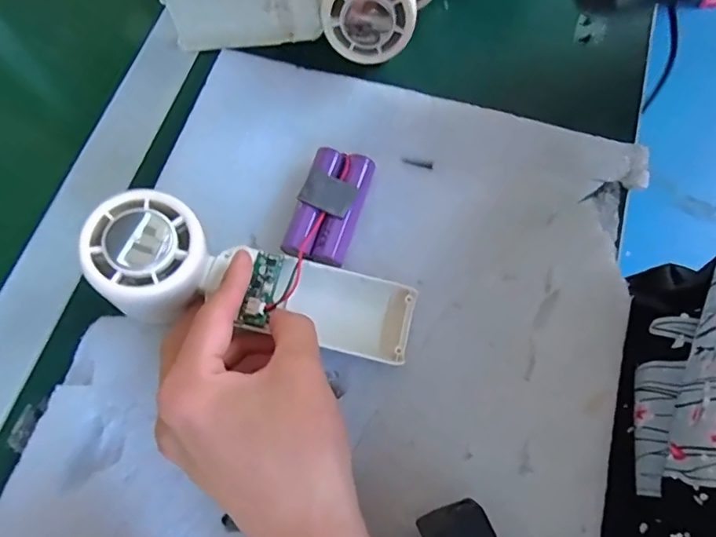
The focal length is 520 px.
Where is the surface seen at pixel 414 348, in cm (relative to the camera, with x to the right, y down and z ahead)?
(3.1, 4.3, 27.9)

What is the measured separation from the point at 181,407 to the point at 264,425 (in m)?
0.033

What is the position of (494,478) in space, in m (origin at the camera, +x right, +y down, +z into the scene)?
(0.067, 0.103, 0.254)

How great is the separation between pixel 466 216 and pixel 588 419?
12.7 cm

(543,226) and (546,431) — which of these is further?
(543,226)

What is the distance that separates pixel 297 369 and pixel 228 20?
0.253 meters

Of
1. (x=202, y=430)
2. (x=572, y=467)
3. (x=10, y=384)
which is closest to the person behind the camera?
(x=202, y=430)

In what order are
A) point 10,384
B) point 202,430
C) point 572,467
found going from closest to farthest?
1. point 202,430
2. point 572,467
3. point 10,384

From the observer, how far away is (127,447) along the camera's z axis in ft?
0.868

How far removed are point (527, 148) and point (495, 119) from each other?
0.028 meters

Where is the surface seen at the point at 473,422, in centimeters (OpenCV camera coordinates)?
(5.9, 7.8, 26.4)

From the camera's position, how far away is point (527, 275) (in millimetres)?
290

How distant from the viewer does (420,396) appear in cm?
27.0

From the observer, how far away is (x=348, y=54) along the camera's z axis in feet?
1.071

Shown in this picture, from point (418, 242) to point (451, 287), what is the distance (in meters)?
0.032

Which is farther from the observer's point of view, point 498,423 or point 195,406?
point 498,423

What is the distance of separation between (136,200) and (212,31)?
16.5 cm

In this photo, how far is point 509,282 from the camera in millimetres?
289

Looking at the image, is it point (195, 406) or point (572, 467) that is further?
point (572, 467)

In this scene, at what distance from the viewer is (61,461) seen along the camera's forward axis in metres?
0.263

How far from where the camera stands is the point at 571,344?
274 millimetres

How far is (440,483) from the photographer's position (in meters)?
0.254

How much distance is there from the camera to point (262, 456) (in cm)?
19.6
